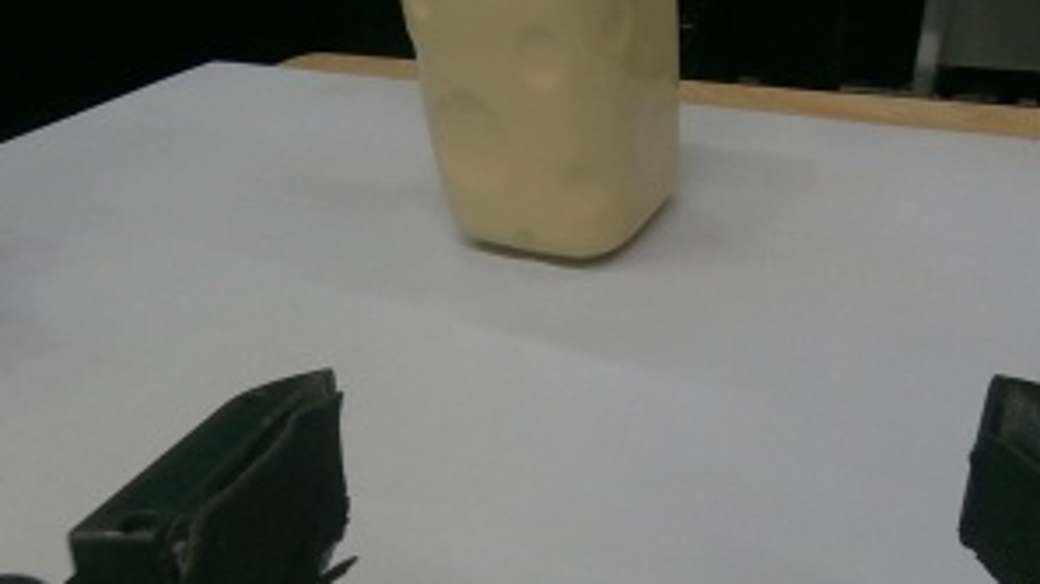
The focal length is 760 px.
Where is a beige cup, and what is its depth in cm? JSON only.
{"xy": [544, 33], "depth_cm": 24.4}
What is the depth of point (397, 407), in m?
0.246
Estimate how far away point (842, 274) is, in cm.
28.0
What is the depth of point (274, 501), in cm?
7.6
